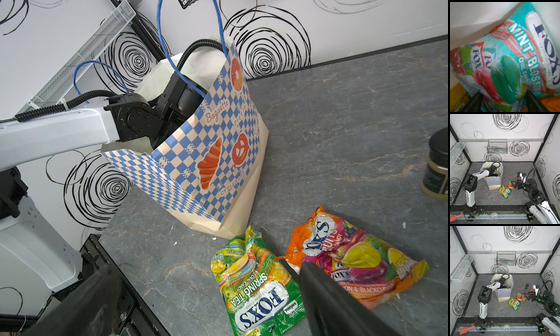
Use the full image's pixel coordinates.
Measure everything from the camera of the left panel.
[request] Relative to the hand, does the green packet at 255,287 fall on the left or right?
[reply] right
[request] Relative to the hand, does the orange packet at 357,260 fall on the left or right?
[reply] right
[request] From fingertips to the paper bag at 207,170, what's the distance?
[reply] 18.3 cm
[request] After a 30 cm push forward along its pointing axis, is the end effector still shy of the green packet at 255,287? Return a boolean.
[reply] false
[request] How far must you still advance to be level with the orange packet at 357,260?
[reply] 10.1 cm
